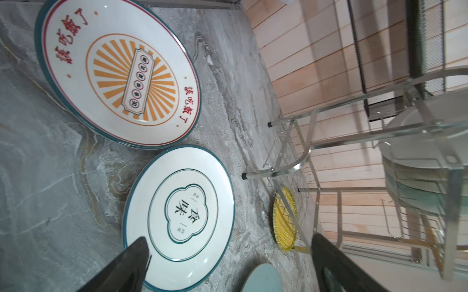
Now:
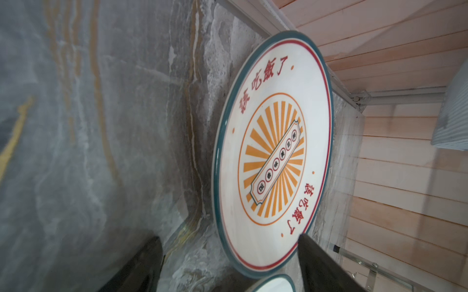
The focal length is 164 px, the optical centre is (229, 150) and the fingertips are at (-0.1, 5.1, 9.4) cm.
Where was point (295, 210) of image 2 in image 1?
[183, 108]
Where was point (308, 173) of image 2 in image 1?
[182, 80]
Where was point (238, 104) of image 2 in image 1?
[56, 59]
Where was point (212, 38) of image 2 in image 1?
[10, 28]
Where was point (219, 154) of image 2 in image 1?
[65, 96]
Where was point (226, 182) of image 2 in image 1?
[92, 110]
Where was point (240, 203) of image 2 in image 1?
[120, 118]
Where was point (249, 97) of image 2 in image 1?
[67, 51]
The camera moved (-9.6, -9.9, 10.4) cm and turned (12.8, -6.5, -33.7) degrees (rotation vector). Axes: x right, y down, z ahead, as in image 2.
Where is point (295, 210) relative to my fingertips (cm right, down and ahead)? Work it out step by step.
Match in image 1: (183, 108)
Lens distortion: small, but non-square pixels can throw off triangulation
Estimated depth ≈ 20.3 cm
Right of the camera ≈ 8.2 cm
Down from the camera ≈ 6.9 cm
From the fingertips = (right, down, depth) − fingertips = (8.2, 6.9, 20.3) − (-0.1, 5.1, 9.4) = (8.3, 1.8, 10.9) cm
Would closing now pinch that exact spot? no
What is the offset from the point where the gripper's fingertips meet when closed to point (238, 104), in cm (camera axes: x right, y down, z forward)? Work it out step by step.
Match in image 1: (56, 59)
Lens distortion: small
Without the rotation = (56, 59) rotated by (-12.8, 6.5, 33.7) degrees = (161, 48)
Disparity in x = 161 − 238 = -77 px
Pixels from centre = 161 − 229 = -68 px
Depth = (focal length × move right − pixels from centre × move ahead) ÷ disparity = (164 × (-9.6) − (-68) × 10.4) ÷ (-77) = (-1574.4 − (-707.2)) ÷ (-77) = -867.2 ÷ (-77) = 11.3 cm
Right of the camera ≈ 0.6 cm
Down from the camera ≈ -2.9 cm
From the fingertips = (right, down, depth) − fingertips = (0.6, -2.9, 11.3) − (-0.1, 5.1, 9.4) = (0.7, -8.0, 1.9) cm
Would closing now pinch that exact spot? no
